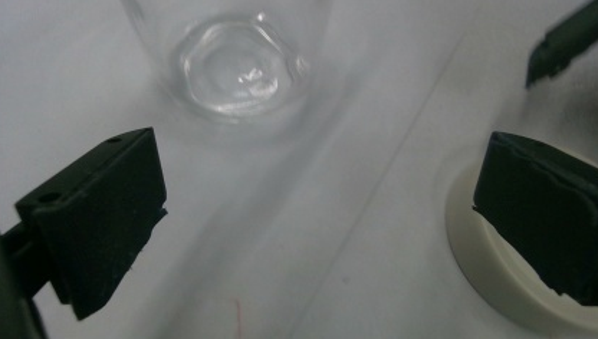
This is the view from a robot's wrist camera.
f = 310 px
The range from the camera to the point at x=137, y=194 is 3 inches.
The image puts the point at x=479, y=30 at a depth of 8 inches.
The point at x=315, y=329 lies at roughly 5 inches from the camera.
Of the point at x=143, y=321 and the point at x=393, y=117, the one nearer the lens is the point at x=143, y=321.
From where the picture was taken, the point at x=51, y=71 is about 6 inches away.
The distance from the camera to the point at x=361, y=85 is 7 inches.
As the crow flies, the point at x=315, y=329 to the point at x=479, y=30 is 8 inches.
